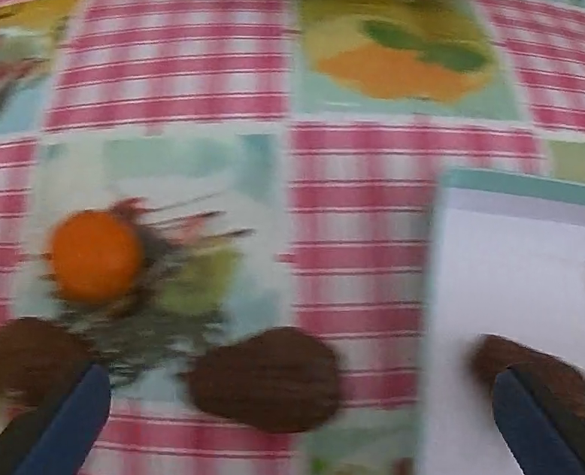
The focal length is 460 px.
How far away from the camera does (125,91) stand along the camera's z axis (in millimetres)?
208

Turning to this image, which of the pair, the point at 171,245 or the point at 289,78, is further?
the point at 289,78

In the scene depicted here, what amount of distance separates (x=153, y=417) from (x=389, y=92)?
0.175 meters

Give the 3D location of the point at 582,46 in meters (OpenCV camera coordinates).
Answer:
(0.185, -0.121, 0.235)

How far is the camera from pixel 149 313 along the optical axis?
0.175 meters

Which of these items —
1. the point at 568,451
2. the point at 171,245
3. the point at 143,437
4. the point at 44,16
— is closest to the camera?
the point at 568,451

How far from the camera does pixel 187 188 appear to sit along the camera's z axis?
0.192 meters

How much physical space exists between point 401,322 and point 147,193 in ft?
0.388

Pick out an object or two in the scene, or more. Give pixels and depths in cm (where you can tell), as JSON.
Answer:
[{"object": "brown fruit", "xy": [31, 361], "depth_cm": 14.2}, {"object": "dark brown avocado", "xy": [265, 379], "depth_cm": 14.0}, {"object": "mandarin", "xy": [96, 253], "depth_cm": 15.6}, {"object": "white tray", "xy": [448, 270]}]

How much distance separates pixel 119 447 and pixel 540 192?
0.196 meters

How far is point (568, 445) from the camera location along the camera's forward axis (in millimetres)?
71

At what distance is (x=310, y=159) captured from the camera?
0.645ft

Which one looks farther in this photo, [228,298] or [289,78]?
[289,78]

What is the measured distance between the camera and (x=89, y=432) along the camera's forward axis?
0.091m

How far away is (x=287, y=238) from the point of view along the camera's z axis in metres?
0.187

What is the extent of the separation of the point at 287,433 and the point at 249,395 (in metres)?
0.031

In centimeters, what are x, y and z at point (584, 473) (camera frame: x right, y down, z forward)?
(5.2, 4.3, 6.3)

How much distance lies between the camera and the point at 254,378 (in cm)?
14.1
